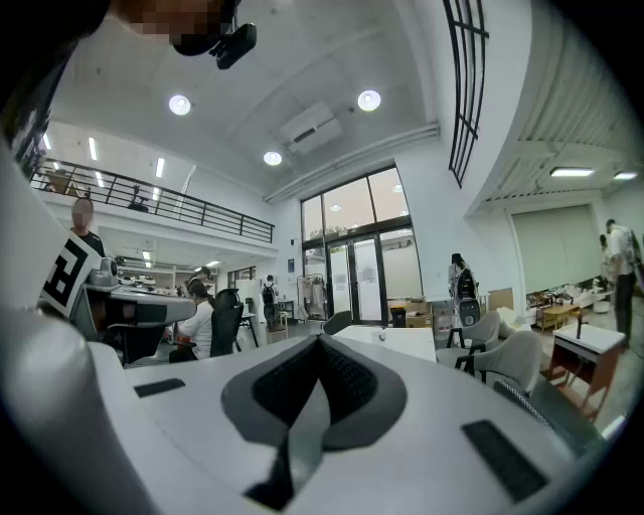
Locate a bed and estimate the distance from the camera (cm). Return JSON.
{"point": null, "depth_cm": null}
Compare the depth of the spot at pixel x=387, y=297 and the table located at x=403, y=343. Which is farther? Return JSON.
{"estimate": "spot at pixel x=387, y=297"}
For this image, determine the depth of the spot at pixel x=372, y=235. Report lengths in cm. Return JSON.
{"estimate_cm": 387}
